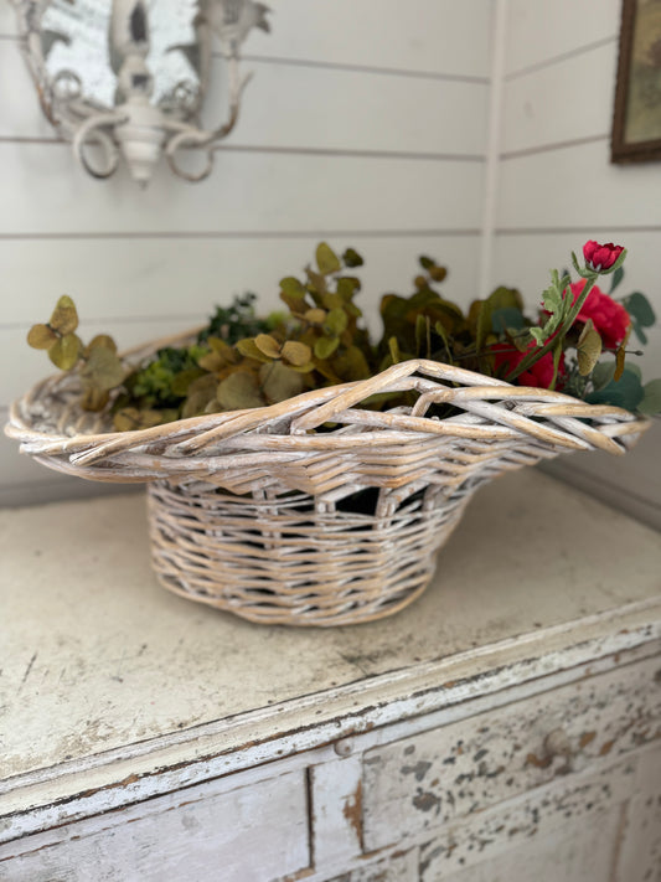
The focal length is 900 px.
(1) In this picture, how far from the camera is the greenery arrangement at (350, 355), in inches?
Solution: About 33.0 inches from the camera.
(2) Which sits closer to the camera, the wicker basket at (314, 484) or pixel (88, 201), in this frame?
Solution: The wicker basket at (314, 484) is nearer the lens.
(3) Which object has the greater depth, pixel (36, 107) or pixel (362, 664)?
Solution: That's pixel (36, 107).
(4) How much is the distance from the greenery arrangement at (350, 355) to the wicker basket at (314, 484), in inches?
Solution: About 5.9 inches apart.
